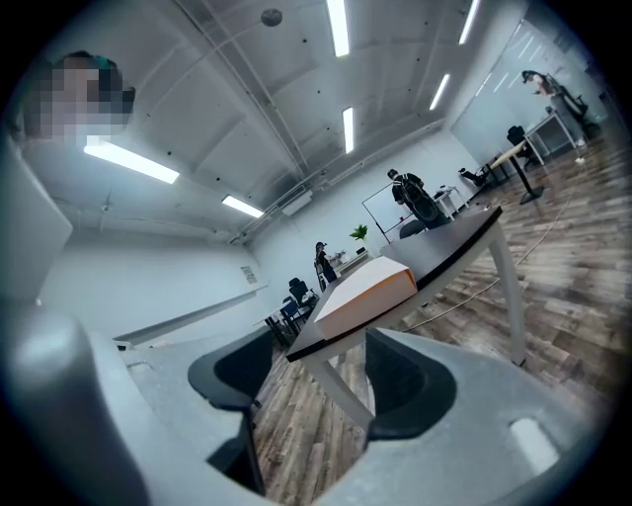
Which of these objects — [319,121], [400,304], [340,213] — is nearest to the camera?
[400,304]

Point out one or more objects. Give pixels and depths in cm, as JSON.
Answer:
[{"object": "folder", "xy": [365, 292], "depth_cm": 32.1}]

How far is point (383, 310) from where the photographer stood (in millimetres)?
316

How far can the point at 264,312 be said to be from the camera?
3.93 metres

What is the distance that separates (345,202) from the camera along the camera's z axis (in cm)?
442.1

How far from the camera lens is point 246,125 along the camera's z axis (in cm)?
196.7

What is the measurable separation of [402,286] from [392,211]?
3.53 metres

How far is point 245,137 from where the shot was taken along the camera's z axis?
85.74 inches

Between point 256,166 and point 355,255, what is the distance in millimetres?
3134

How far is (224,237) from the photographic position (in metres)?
3.91

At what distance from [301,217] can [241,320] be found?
133.76 inches

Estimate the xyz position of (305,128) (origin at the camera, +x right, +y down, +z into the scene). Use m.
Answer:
(-0.241, -2.847, 2.833)

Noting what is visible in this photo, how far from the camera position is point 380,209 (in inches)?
130.14

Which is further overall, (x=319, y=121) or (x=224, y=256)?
(x=224, y=256)

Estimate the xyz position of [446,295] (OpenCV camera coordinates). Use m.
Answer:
(1.368, 0.443, 1.245)

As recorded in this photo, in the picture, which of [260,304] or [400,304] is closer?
[400,304]

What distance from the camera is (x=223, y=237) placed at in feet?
12.73

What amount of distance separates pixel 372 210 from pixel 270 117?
9.498 feet
